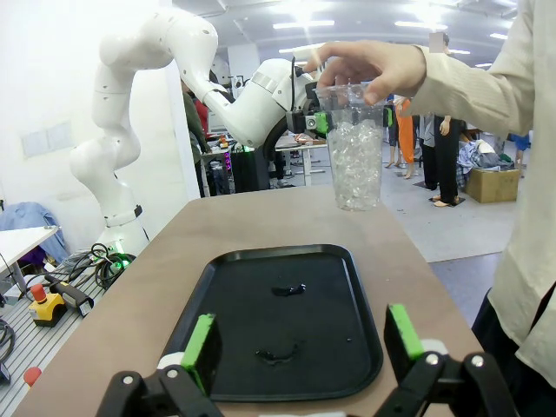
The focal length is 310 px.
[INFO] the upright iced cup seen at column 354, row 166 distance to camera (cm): 35.8
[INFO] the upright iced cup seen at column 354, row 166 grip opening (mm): 64
